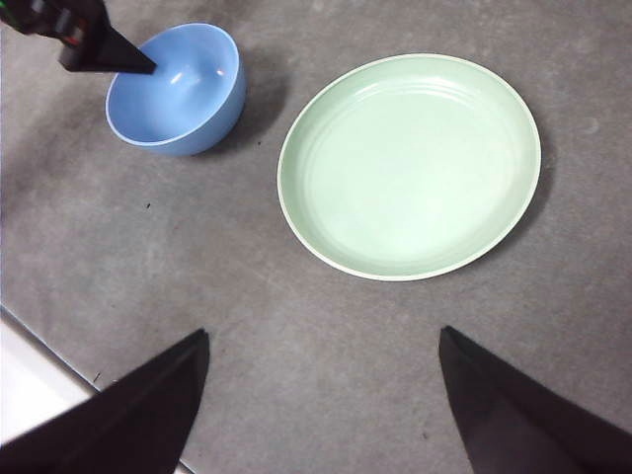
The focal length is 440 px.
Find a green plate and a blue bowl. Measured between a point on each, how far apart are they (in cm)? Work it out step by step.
Green plate: pixel (410, 163), depth ≈ 36.5 cm
Blue bowl: pixel (179, 89), depth ≈ 45.5 cm
Difference in the image plane ≈ 23.6 cm
Depth difference = 45.5 − 36.5 = 9.0 cm
Distance = √(difference in the image plane² + depth difference²) = √(23.6² + 9.0²) = 25.3 cm
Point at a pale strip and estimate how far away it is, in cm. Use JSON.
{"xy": [35, 379], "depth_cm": 38.4}
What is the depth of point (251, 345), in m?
0.34
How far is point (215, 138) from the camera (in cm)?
40.0
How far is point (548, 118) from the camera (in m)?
0.35
